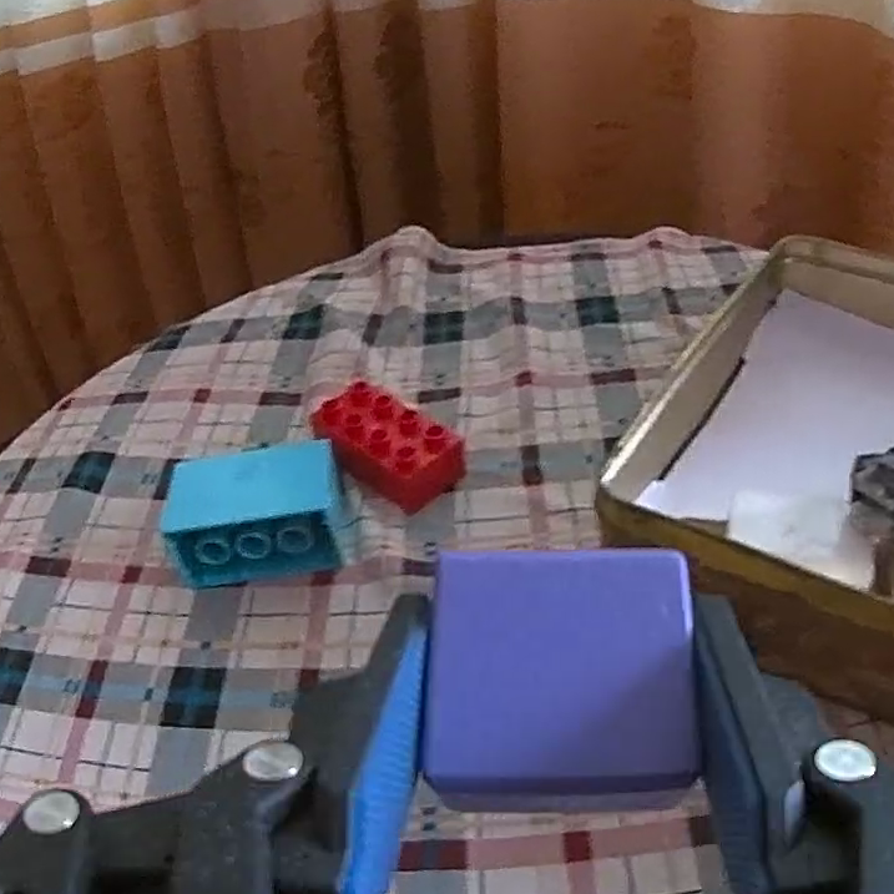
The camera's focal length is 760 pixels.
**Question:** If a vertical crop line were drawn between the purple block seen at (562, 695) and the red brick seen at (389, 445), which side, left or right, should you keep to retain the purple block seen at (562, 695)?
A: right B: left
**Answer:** A

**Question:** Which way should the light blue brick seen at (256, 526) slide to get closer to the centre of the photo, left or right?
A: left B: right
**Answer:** B

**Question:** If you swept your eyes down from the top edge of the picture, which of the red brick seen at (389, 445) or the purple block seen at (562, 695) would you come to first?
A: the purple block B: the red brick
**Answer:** B

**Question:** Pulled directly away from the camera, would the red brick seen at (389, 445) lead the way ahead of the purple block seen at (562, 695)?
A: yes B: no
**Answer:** A

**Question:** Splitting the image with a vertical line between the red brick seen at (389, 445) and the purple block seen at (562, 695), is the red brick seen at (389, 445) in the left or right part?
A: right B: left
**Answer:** B

